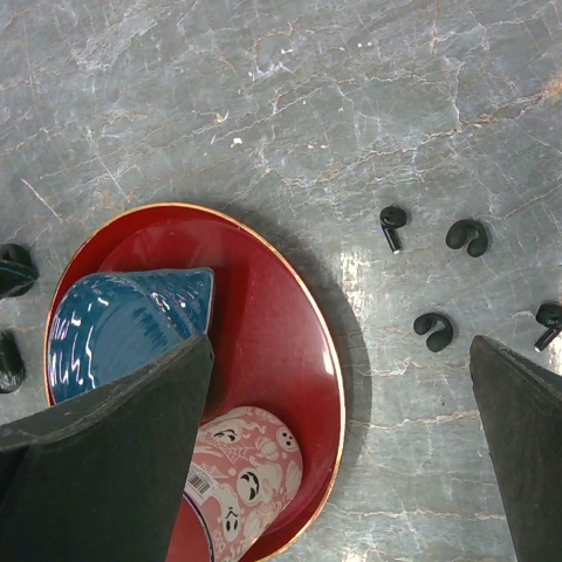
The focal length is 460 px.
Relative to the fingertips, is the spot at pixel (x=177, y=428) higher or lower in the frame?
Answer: lower
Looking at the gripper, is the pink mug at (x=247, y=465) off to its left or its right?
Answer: left
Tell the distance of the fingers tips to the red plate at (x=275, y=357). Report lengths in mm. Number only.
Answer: 219
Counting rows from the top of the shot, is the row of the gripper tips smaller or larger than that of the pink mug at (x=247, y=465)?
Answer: smaller
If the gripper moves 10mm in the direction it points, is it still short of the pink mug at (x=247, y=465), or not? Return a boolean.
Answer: true
